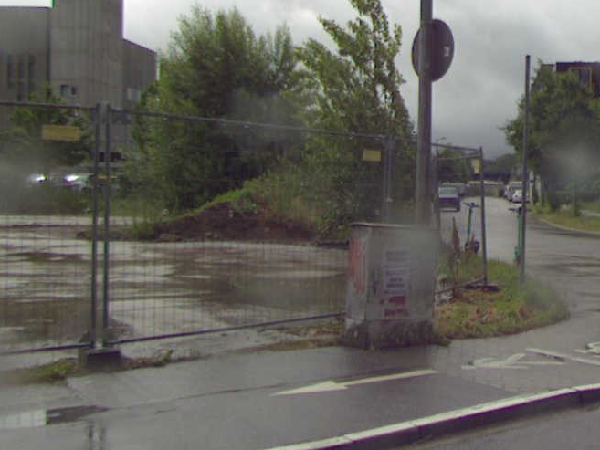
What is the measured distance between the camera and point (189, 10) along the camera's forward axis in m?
40.2

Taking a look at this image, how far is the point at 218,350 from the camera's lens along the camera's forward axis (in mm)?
8281

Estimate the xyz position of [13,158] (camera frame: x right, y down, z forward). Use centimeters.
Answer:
(-1368, -318, 4675)

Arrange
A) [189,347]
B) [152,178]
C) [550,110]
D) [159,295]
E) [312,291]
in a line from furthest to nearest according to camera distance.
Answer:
[550,110]
[152,178]
[159,295]
[312,291]
[189,347]

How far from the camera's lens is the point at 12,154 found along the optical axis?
4727cm

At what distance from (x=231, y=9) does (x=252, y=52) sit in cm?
402

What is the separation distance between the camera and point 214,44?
38.0 m

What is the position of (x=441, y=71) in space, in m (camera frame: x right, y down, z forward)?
(1.37, -1.43, 8.64)

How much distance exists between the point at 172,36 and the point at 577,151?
20393mm

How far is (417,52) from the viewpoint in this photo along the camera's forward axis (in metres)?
8.91

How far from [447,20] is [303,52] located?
11650mm

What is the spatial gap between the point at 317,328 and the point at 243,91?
2897 centimetres

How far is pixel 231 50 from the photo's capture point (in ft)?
126

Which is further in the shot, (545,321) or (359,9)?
(359,9)

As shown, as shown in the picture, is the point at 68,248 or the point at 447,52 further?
the point at 68,248

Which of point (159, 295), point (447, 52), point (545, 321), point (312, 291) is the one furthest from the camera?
point (159, 295)

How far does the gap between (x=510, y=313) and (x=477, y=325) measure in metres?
1.05

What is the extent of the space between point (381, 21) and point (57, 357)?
14.0m

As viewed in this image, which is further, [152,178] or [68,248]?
[152,178]

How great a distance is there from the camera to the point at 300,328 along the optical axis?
9.29 m

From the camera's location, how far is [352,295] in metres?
8.18

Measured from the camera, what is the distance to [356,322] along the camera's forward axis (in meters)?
8.18

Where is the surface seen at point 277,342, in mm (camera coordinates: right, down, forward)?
(-186, 1044, 8509)
